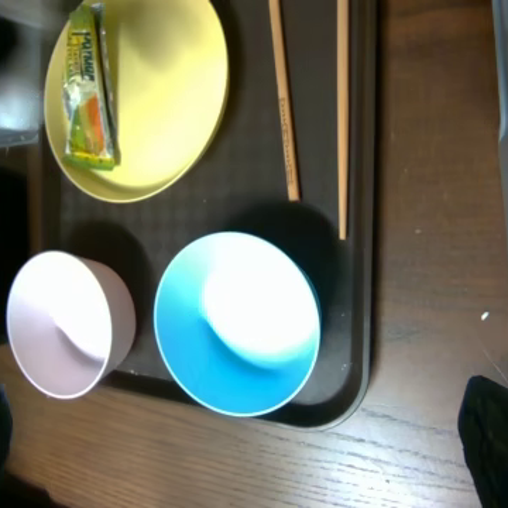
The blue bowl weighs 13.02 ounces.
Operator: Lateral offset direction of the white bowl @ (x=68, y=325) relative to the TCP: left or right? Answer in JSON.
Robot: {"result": "left"}
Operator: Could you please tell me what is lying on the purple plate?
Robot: The plate is actually yellow, and a wrapped packet is lying on it.
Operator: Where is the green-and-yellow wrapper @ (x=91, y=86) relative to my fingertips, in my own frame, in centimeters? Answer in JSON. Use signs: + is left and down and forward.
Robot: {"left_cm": 11.6, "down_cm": -3.8, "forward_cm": 33.6}
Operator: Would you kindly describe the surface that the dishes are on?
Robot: They are on a dark tray set on a brown wood-grain surface.
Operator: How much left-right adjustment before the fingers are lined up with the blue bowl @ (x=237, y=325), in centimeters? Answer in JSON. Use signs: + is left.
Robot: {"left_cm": -0.7}
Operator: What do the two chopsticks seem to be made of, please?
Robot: They seem to be made of wood or bamboo.
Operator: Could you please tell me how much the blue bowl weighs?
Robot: 13.02 ounces
